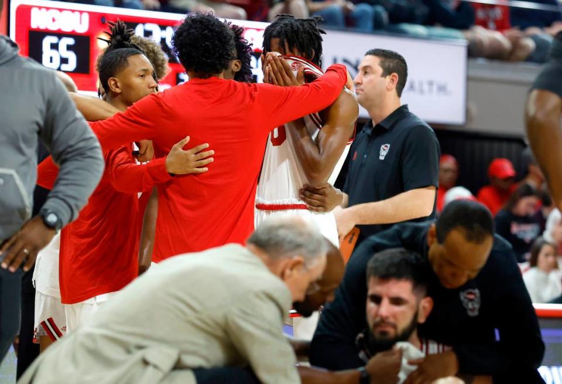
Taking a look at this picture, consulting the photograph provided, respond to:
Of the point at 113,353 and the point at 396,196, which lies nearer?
the point at 113,353

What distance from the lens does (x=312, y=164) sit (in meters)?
7.06

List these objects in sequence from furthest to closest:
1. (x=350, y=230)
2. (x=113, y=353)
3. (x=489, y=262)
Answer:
(x=350, y=230)
(x=489, y=262)
(x=113, y=353)

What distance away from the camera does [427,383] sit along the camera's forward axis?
5.93 metres

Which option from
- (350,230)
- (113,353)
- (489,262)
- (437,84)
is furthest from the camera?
(437,84)

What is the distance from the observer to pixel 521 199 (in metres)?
16.6

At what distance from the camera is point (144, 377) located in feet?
16.3

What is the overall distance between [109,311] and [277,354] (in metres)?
0.52

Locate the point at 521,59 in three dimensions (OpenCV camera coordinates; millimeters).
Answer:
(2935, -1612, 20937)

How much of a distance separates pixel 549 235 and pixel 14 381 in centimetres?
892

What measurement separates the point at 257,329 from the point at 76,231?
8.70ft

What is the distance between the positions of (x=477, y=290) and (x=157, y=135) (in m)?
1.42

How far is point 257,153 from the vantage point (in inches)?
269

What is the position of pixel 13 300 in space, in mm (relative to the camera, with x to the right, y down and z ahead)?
(-873, 353, 5602)

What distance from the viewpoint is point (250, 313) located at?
5035mm

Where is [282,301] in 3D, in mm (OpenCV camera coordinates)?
(4, 327, 5133)

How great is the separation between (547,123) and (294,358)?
3.42ft

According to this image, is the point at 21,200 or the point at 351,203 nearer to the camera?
the point at 21,200

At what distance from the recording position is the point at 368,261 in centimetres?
623

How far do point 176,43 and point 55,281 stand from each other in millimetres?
1643

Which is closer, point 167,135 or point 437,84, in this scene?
point 167,135

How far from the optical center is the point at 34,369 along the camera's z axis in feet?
17.1

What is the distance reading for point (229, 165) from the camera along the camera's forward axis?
6738 mm
